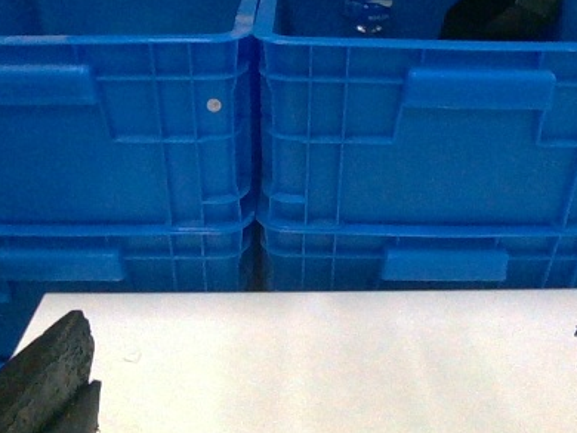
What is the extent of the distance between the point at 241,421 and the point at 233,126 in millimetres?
206

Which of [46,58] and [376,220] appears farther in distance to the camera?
[376,220]

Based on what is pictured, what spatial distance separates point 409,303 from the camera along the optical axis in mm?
491

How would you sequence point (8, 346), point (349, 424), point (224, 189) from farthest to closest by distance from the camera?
point (8, 346)
point (224, 189)
point (349, 424)

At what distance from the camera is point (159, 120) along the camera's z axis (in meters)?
0.427

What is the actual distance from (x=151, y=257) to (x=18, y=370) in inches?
16.47

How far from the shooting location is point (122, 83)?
415mm

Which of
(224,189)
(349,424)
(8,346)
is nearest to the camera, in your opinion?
(349,424)

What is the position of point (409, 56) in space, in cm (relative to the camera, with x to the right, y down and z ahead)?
(8.3, -11.0, 40.8)

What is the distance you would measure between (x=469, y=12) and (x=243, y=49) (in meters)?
0.416

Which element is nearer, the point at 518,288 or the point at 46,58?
the point at 46,58

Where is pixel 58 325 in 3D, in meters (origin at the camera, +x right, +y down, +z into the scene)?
(-0.036, 0.017, 0.094)

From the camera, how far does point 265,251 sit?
1.698 ft

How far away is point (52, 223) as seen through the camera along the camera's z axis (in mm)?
482

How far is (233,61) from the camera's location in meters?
0.411

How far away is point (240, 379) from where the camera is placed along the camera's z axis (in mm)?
425

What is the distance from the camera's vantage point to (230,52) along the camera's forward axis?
40.8cm

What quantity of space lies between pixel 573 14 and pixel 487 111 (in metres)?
0.234

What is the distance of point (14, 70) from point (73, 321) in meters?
0.356

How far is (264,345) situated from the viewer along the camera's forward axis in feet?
1.480

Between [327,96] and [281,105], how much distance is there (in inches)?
1.34

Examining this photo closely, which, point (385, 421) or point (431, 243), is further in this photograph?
point (431, 243)

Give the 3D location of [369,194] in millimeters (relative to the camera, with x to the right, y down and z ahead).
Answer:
(64, -18, 475)
